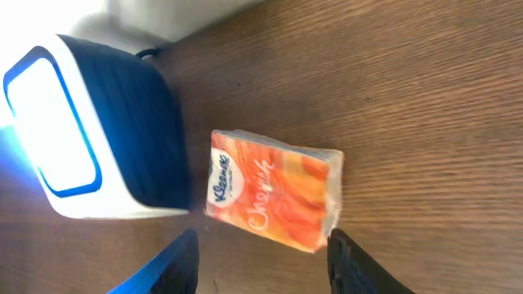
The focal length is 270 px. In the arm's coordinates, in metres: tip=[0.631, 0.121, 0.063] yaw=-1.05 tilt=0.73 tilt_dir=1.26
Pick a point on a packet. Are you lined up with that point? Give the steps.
Packet: pixel (274, 187)
Spot straight below the gripper: (296, 226)
Error right in the image: about -0.010 m
Error up in the image: about 0.017 m
Image right, in the arm's axes = (cos(yaw), sin(yaw)) = (cos(-1.05), sin(-1.05)) = (0.498, -0.867)
Image up, in the arm's axes = (-sin(yaw), cos(yaw)) = (0.867, 0.498)
Move = error right * image right + error up * image up = -0.010 * (0.498, -0.867) + 0.017 * (0.867, 0.498) = (0.010, 0.017) m
Goal = tip + move = (0.631, 0.121) + (0.010, 0.017) = (0.641, 0.138) m
Length of the move = sqrt(0.010^2 + 0.017^2) = 0.01972 m
Lined up (within 0.02 m)? 0.01972 < 0.02, so yes
